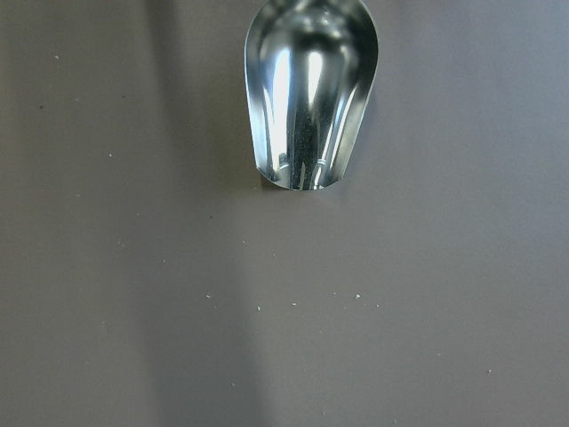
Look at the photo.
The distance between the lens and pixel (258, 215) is 335mm.
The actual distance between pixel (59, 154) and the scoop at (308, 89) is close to 211mm.
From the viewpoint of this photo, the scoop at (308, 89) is 311mm away.
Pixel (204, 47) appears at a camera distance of 336mm.
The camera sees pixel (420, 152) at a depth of 332mm.
